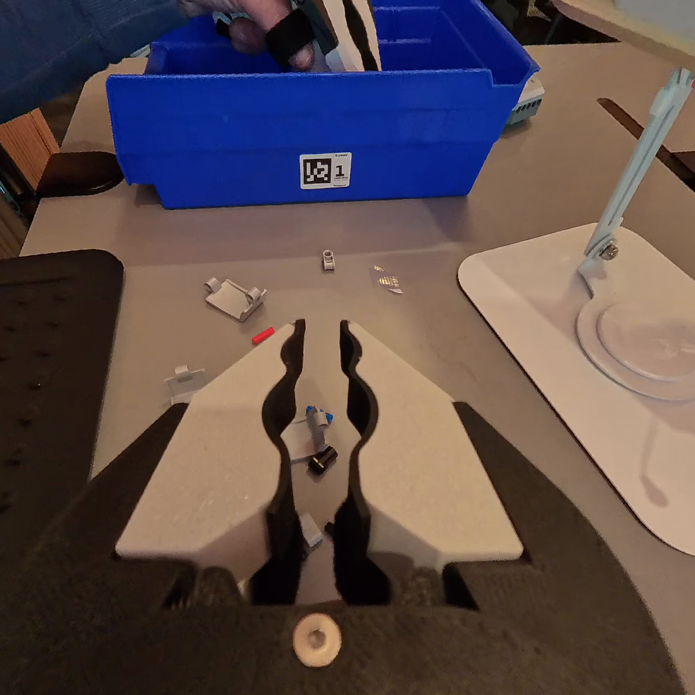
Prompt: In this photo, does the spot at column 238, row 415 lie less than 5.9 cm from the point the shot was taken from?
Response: No.

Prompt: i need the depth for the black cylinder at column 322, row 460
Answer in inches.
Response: 8.3 in.

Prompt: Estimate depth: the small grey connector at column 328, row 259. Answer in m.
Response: 0.304 m.

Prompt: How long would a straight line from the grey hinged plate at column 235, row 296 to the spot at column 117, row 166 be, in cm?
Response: 19.5 cm.

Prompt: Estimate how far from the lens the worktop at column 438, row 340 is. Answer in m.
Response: 0.274 m.

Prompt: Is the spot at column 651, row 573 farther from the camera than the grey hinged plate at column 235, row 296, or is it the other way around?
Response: The grey hinged plate at column 235, row 296.

